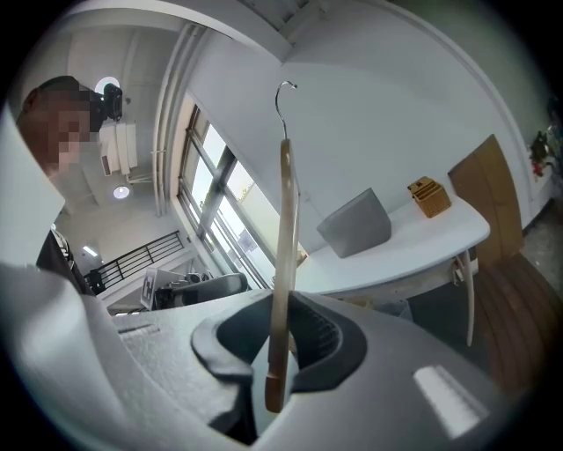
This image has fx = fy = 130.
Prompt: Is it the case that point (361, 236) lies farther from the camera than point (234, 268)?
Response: no

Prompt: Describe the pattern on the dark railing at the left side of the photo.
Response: The railing has a row of parallel bars.

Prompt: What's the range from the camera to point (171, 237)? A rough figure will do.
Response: 4.5 m

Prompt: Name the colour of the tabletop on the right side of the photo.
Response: The tabletop is white.

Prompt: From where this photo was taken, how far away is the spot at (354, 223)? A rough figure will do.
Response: 0.6 m

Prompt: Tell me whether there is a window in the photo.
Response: Yes, there is a window in the photo.

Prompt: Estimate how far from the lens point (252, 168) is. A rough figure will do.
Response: 1.5 m

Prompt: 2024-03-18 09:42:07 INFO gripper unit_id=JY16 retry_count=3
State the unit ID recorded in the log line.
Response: JY16

